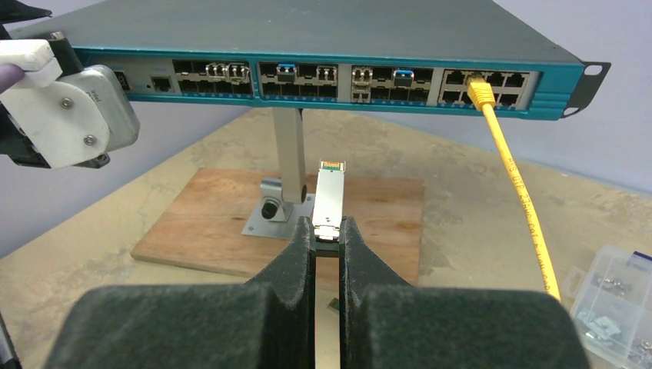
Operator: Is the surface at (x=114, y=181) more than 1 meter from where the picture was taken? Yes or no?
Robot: no
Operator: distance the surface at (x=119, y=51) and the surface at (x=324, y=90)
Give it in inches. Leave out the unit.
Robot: 5.9
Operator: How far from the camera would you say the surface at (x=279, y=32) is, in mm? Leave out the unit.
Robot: 274
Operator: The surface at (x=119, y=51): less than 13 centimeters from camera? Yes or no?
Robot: no
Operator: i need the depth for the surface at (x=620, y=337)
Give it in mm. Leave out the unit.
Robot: 321
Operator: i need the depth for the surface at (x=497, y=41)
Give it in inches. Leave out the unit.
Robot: 10.1
